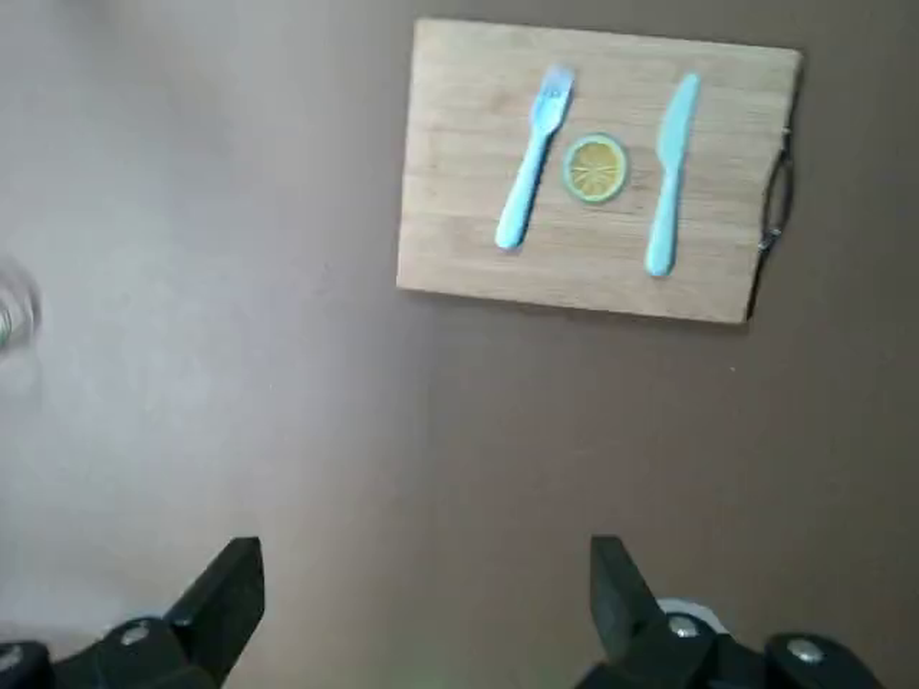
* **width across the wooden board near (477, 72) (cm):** 32.9
